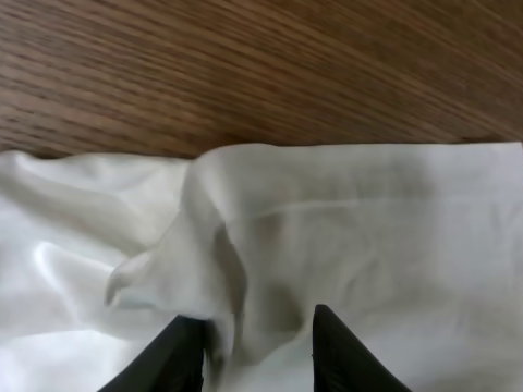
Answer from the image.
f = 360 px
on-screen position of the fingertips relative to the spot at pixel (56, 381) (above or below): above
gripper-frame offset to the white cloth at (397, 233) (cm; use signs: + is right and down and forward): (5.2, 0.0, 4.4)
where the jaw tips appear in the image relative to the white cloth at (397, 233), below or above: below
